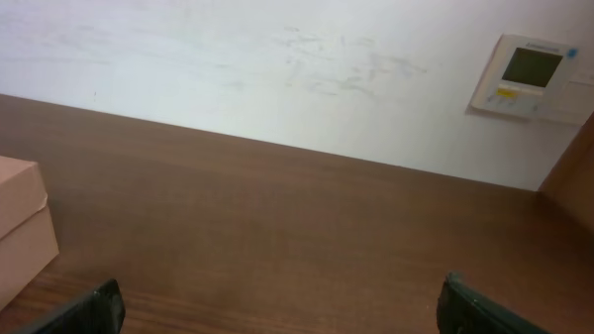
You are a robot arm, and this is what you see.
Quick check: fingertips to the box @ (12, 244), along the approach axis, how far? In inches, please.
5.0 in
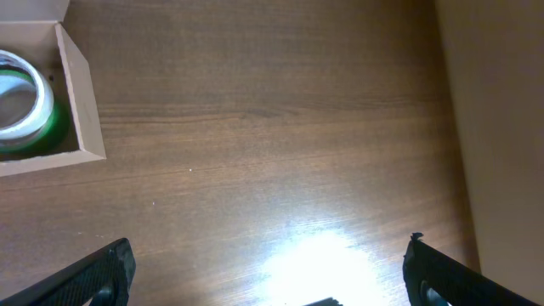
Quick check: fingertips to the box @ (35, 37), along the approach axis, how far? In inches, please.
9.8 in
